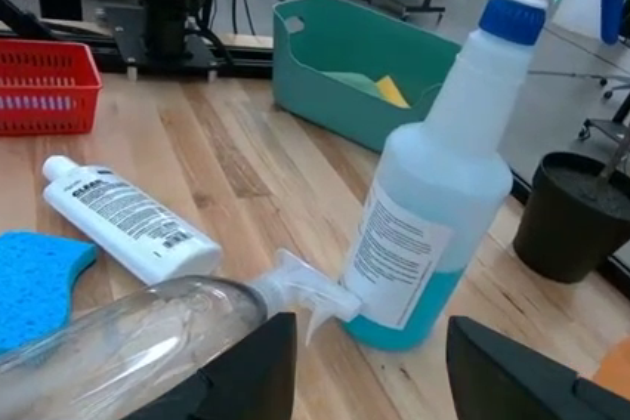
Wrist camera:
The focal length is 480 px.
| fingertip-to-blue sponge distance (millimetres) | 295 |
